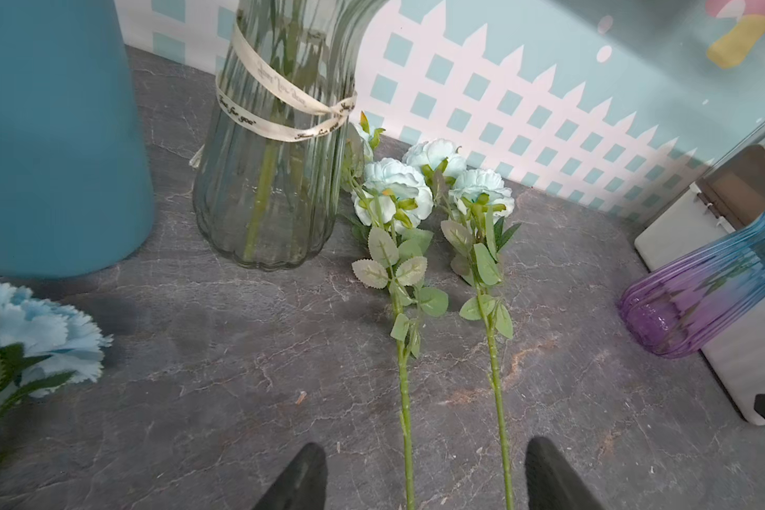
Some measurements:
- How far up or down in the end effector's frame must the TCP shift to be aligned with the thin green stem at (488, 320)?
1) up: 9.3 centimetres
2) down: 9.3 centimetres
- 2) down: 9.3 centimetres
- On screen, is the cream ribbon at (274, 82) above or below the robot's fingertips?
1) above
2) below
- 1) above
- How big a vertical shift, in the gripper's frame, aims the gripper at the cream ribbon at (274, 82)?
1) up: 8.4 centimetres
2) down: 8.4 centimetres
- 1) up: 8.4 centimetres
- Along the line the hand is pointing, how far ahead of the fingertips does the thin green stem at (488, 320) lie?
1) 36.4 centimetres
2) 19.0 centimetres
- 2) 19.0 centimetres
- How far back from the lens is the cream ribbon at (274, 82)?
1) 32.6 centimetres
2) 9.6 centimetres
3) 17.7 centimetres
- 3) 17.7 centimetres
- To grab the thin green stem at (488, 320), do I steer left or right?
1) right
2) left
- 1) right
